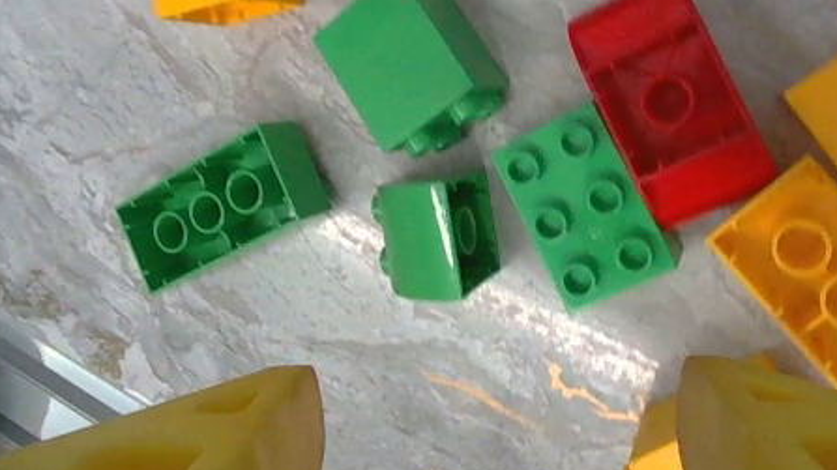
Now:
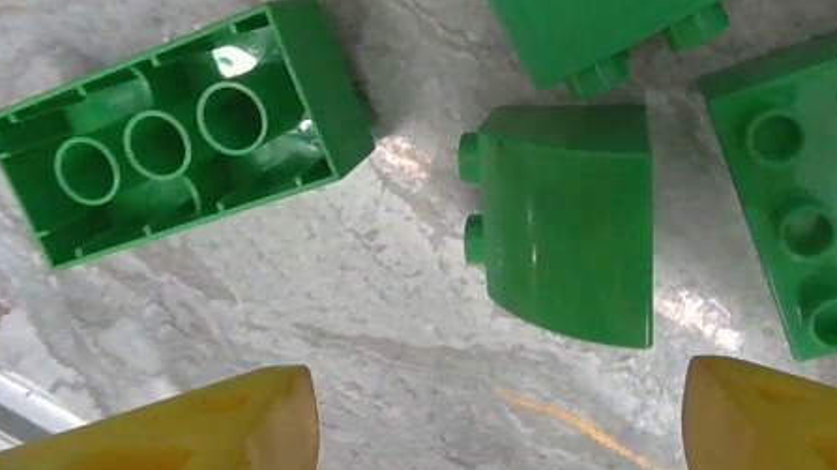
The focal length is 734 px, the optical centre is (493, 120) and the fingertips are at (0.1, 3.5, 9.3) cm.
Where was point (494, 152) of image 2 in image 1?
[383, 199]
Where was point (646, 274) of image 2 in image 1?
[458, 256]
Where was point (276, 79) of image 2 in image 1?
[267, 168]
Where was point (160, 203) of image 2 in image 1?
[208, 247]
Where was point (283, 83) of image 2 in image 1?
[269, 169]
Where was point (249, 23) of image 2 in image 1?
[251, 137]
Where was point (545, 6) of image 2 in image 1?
[384, 107]
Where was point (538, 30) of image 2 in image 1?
[382, 121]
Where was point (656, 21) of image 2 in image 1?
[436, 108]
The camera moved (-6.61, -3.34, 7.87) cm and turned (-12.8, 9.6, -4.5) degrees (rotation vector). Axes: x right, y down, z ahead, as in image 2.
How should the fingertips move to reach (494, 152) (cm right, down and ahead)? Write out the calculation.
Same point in image 1: (383, 199)
Lens distortion: small
Corrected for the turn = (383, 199) rotated by (12.8, -9.6, 4.5) degrees = (252, 20)
Disparity in x = 252 - 494 = -242 px
Pixels from centre = 252 - 493 = -241 px
Depth = (focal length * move right - pixels from centre * move ahead) / disparity = (734 * (-6.61) - (-241) * 7.87) / (-242) = (-4851.74 - (-1896.67)) / (-242) = -2955.07 / (-242) = 12.2 cm
Right of the camera = (x - centre x) * depth / focal length = (494 - 493) * 12.2 / 734 = 0.0 cm
Down from the camera = (y - centre y) * depth / focal length = (152 - 120) * 12.2 / 734 = 0.5 cm
Offset = (right, down, depth) - fingertips = (0.0, 0.5, 12.2) - (0.1, 3.5, 9.3) = (-0.1, -3.0, 2.9) cm
Is that point where the fingertips would close? no
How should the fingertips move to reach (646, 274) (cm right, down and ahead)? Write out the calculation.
Same point in image 1: (458, 256)
Lens distortion: small
Corrected for the turn = (458, 256) rotated by (12.8, -9.6, 4.5) degrees = (329, 83)
Disparity in x = 329 - 646 = -317 px
Pixels from centre = 329 - 493 = -164 px
Depth = (focal length * move right - pixels from centre * move ahead) / disparity = (734 * (-6.61) - (-164) * 7.87) / (-317) = (-4851.74 - (-1290.68)) / (-317) = -3561.06 / (-317) = 11.2 cm
Right of the camera = (x - centre x) * depth / focal length = (646 - 493) * 11.2 / 734 = 2.3 cm
Down from the camera = (y - centre y) * depth / focal length = (274 - 120) * 11.2 / 734 = 2.3 cm
Offset = (right, down, depth) - fingertips = (2.3, 2.3, 11.2) - (0.1, 3.5, 9.3) = (2.2, -1.2, 1.9) cm
Is that point where the fingertips would close? no
